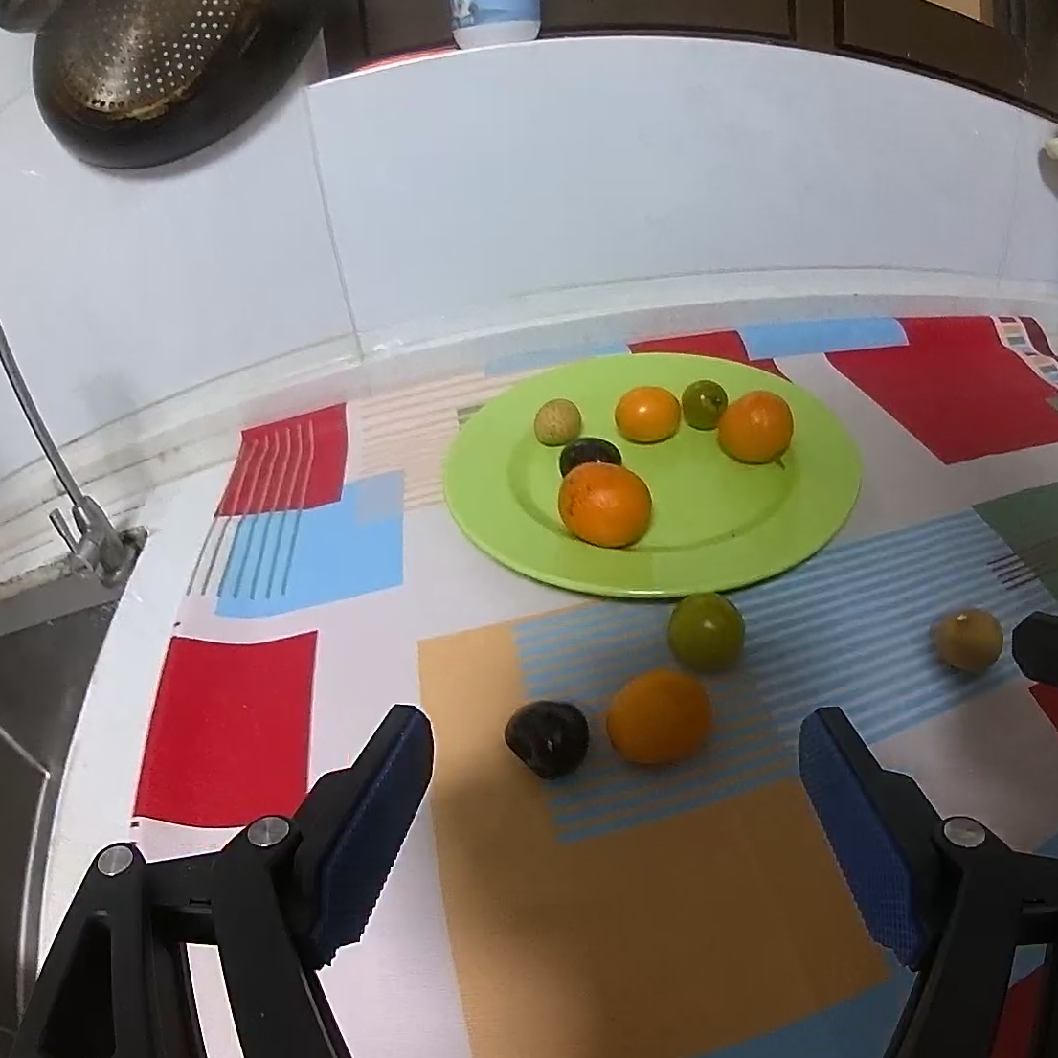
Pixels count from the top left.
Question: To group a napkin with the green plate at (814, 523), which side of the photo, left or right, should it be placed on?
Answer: right

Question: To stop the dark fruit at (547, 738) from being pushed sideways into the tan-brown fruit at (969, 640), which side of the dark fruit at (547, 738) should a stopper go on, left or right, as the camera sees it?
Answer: right

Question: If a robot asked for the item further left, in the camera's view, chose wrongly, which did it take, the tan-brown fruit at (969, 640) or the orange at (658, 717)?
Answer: the tan-brown fruit

